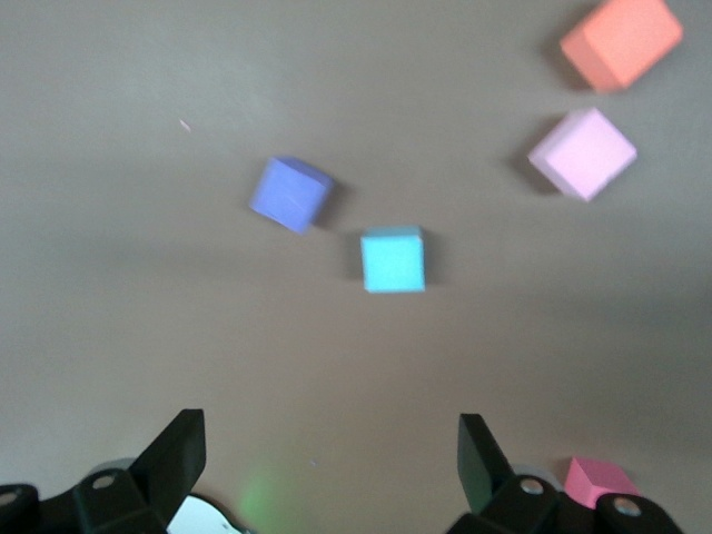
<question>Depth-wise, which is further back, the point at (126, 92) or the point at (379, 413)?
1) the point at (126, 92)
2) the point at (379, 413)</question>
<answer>2</answer>
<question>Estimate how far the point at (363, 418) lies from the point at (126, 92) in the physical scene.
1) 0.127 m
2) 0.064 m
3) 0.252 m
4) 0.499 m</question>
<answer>4</answer>
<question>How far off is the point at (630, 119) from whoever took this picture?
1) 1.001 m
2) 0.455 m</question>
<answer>2</answer>
